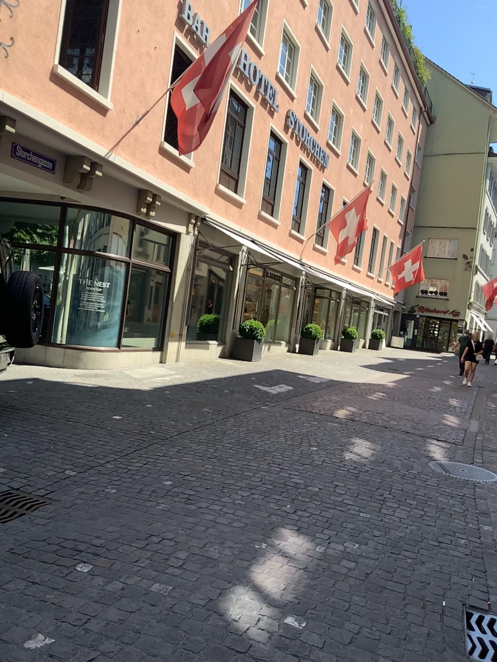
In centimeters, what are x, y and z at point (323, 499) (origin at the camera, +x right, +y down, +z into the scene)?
(57, 131, 427)

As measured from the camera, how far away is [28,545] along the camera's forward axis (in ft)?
9.65

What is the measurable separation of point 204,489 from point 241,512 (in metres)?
0.49

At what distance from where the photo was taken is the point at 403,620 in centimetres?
270

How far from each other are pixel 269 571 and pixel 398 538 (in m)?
1.19

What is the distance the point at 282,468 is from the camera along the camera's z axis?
4.95 m

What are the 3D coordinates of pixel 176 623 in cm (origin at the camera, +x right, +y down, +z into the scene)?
(-31, 126, 236)

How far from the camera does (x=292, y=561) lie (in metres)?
3.13

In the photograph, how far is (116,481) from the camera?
164 inches

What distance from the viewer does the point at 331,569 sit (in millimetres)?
3115

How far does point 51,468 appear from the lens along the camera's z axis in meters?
4.31

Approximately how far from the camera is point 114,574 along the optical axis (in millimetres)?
2711

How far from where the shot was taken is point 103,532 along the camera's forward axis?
320 cm

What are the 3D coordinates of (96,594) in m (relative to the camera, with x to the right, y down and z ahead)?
(-0.69, 1.20, 2.50)
